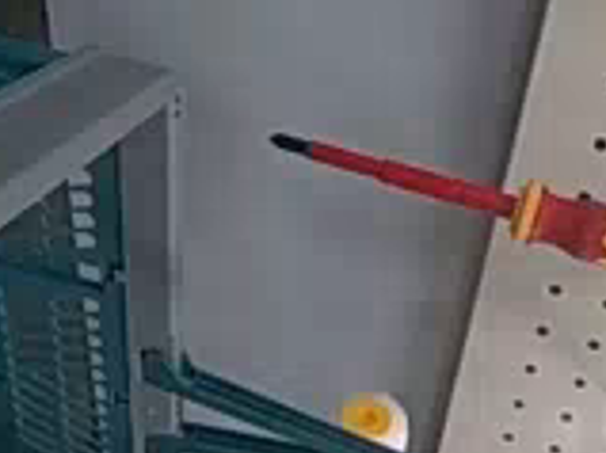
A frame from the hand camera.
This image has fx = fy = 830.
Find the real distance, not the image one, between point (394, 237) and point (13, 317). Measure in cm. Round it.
Approximately 21 cm.
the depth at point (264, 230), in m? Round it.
The camera is 0.50 m from point (264, 230).
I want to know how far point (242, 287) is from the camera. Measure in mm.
Maybe 536 mm.
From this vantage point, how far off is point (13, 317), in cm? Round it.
Maybe 36 cm.
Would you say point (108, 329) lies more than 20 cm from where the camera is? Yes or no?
Yes.
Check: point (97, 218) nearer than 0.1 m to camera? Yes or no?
No.
